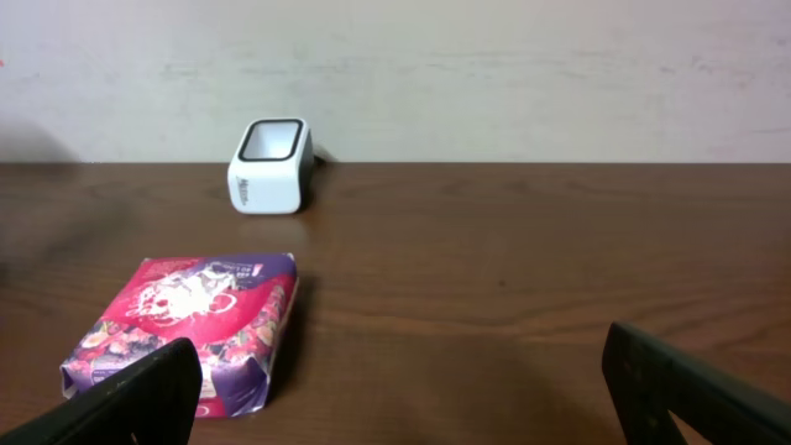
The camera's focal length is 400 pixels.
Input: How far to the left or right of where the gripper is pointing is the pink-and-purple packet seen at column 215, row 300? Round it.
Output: left by 13 centimetres
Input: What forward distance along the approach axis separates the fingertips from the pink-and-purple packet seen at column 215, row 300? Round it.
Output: 16 centimetres
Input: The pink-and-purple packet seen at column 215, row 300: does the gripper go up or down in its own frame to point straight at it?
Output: down
